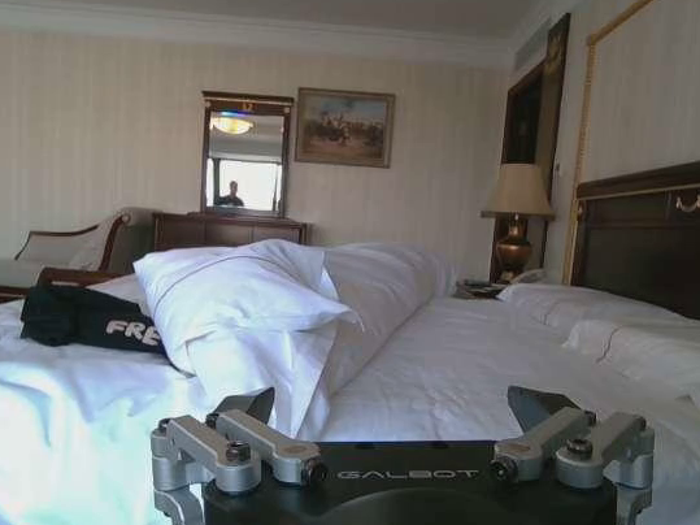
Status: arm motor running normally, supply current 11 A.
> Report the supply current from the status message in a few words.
11 A
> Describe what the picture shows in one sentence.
A robot gripper faces a bed with rumpled white bedding and a dark piece of fabric on it, in a room with a mirror, a framed picture and a table lamp.
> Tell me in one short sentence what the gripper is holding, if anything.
The gripper isn't holding anything.
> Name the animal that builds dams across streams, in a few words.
The beaver
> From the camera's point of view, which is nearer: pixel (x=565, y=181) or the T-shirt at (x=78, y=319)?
The T-shirt at (x=78, y=319).
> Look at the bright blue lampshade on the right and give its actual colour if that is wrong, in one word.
Beige
